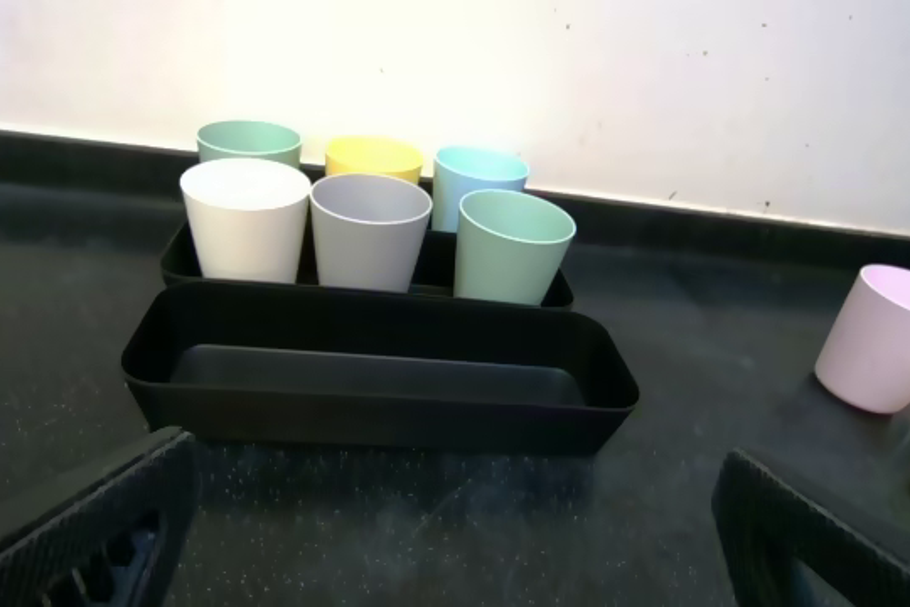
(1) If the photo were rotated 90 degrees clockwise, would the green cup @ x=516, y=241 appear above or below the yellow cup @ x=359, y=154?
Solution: below
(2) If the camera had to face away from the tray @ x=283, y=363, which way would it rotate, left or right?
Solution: right
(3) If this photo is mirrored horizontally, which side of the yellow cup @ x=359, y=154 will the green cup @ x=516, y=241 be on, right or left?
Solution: left
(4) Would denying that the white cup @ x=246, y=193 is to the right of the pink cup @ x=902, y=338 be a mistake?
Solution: no
